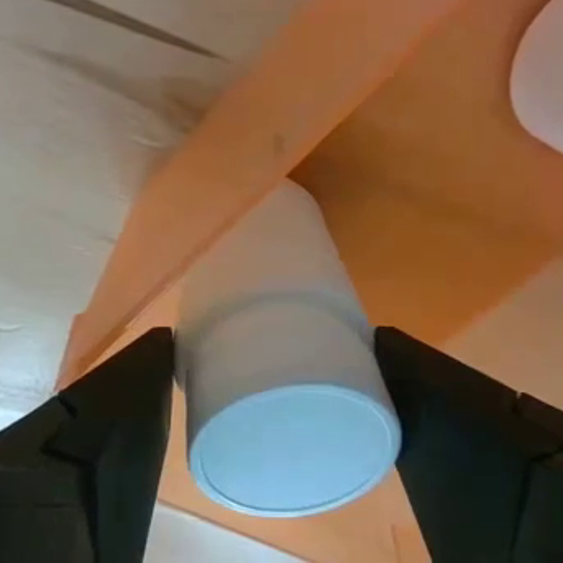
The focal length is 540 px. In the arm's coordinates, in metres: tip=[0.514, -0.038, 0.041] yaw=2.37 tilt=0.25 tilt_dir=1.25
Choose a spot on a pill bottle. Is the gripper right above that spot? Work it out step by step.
Pill bottle: pixel (276, 401)
Where the gripper would land: (282, 354)
Gap right in the picture ≈ -0.007 m
Gap up in the picture ≈ 0.013 m (measured in the arm's xy plane; from this camera angle, the point appears below the landing spot)
Picture right, in the arm's axes = (cos(yaw), sin(yaw)) = (cos(2.37), sin(2.37)) = (-0.717, 0.697)
Picture up, in the arm's axes = (-sin(yaw), cos(yaw)) = (-0.697, -0.717)
Move = gap right * picture right + gap up * picture up = -0.007 * (-0.717, 0.697) + 0.013 * (-0.697, -0.717) = (-0.004, -0.014) m
Goal = tip + move = (0.514, -0.038) + (-0.004, -0.014) = (0.510, -0.052) m
Length of the move = sqrt((-0.004)^2 + (-0.014)^2) = 0.015 m
Lined up (within 0.02 m)? 0.015 < 0.02, so yes
